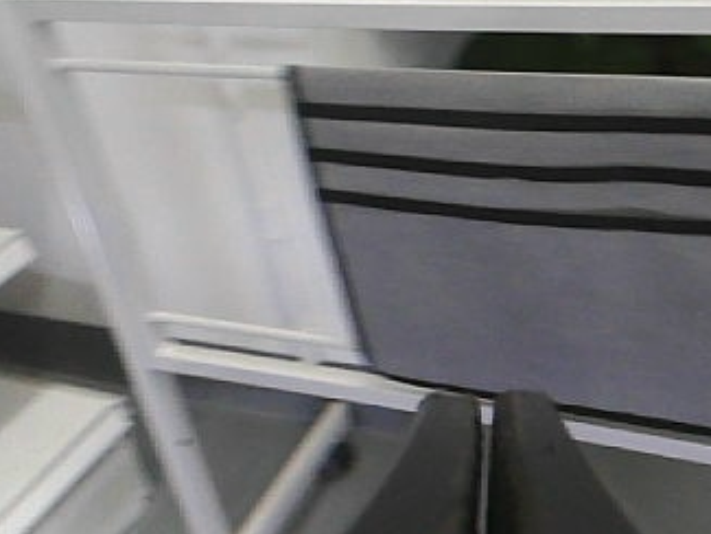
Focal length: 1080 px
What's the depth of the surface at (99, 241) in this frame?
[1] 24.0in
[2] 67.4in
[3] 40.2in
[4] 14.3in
[3]
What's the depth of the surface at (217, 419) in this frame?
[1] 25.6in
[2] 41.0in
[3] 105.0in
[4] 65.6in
[4]
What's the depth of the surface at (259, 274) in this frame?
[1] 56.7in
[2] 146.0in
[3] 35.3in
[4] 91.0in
[1]
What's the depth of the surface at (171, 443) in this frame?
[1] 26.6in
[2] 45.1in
[2]
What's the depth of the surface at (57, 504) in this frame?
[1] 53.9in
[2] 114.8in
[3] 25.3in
[1]
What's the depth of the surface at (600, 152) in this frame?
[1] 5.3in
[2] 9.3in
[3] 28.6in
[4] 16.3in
[3]
